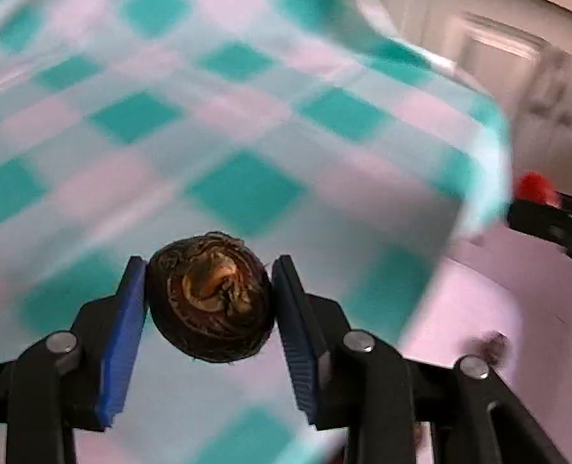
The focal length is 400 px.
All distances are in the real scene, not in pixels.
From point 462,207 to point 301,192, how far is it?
0.11m

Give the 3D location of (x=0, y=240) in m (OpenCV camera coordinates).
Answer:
(-0.158, 0.010, 0.180)

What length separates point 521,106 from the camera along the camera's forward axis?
1.979 ft

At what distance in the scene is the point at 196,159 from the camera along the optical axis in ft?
0.79

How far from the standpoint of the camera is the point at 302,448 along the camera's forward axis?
0.14 metres

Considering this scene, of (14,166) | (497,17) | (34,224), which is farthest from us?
(497,17)

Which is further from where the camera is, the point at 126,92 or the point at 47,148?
the point at 126,92

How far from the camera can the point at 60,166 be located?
0.22 m

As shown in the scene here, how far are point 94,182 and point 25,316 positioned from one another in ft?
0.32

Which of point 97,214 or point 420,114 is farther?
point 420,114

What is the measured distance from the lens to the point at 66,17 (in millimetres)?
313

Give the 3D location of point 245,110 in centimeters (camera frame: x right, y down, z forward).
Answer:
(-2.9, -8.9, 27.9)

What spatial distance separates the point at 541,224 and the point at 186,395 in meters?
0.19

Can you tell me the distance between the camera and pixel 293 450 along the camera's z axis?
14.2 centimetres

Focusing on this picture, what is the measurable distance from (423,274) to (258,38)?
279 millimetres

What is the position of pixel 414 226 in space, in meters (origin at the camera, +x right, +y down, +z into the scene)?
(0.076, -0.002, 0.225)

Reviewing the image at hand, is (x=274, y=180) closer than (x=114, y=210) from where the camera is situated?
No

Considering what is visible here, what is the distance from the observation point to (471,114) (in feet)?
1.02

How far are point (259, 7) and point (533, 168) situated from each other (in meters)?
0.65

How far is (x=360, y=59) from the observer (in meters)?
0.35

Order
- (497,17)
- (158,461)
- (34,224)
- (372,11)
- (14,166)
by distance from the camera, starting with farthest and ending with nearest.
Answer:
1. (497,17)
2. (372,11)
3. (14,166)
4. (34,224)
5. (158,461)

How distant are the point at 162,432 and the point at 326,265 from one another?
11.2cm

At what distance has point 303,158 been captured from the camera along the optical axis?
251 millimetres
